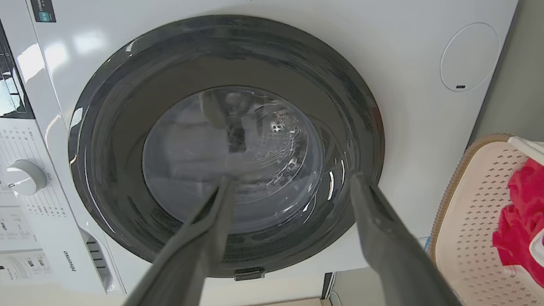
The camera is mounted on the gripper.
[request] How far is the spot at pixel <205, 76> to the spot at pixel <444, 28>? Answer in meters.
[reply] 0.357 m.
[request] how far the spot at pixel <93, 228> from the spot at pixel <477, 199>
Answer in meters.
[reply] 0.651 m.
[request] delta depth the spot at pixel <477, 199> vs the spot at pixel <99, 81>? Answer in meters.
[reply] 0.069 m.
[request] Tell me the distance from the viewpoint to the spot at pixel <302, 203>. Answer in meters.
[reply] 0.551 m.
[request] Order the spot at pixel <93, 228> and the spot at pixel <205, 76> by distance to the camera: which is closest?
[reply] The spot at pixel <205, 76>.
